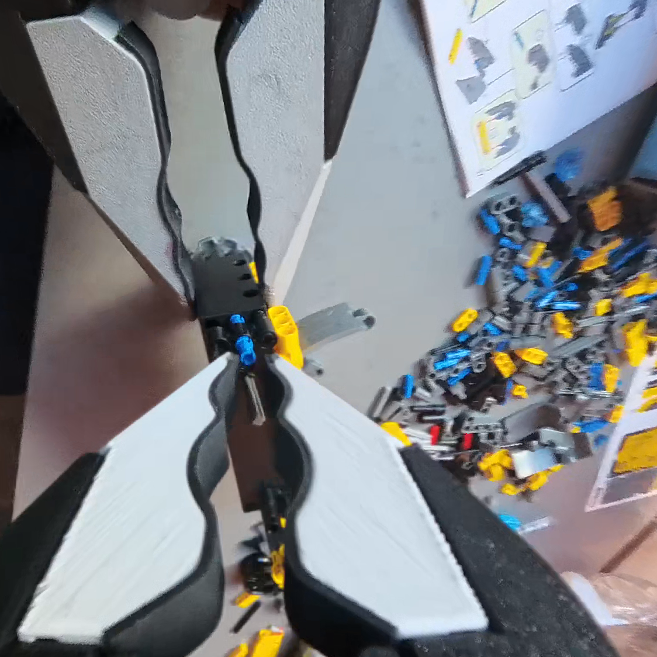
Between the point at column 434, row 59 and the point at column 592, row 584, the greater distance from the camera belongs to the point at column 592, row 584.
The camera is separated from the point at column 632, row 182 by 0.303 m.
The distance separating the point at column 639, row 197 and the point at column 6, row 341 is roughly 0.435 m.
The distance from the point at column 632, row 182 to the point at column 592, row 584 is 0.337 m.
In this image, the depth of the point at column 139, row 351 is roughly 0.260 m.
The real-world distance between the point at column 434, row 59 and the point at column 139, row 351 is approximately 0.204 m.
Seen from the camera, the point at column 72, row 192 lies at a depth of 0.219 m.
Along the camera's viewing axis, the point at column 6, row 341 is 0.336 m out.
